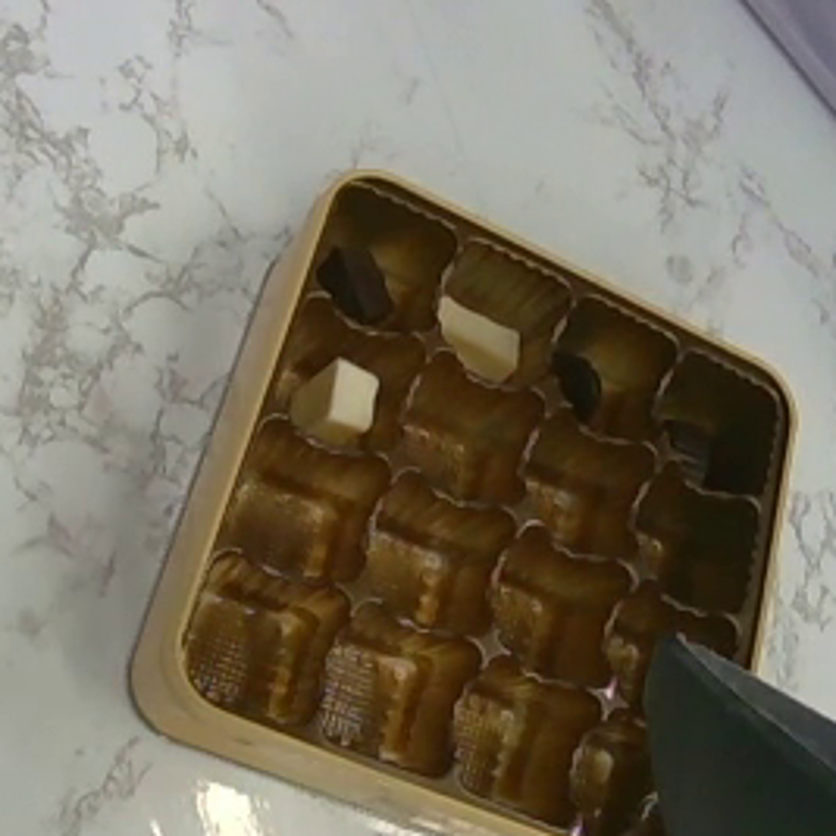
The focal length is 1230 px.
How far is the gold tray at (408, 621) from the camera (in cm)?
39.7
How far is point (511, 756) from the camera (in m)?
0.394
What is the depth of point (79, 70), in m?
0.422
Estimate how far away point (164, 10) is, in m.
0.440
